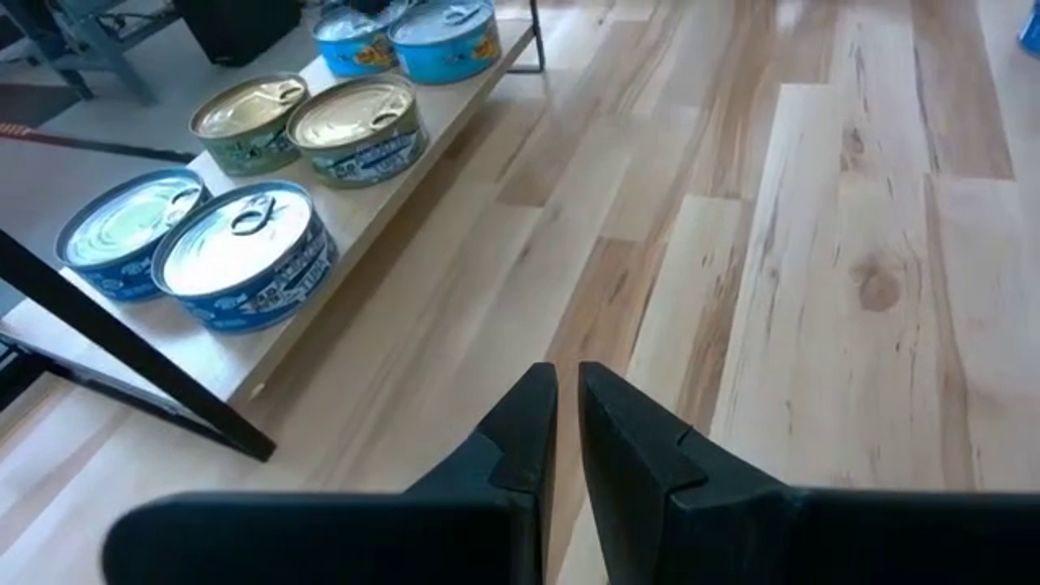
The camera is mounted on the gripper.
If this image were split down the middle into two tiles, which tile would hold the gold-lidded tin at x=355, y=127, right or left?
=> Left
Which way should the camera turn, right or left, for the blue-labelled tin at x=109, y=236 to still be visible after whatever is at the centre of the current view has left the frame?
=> Left
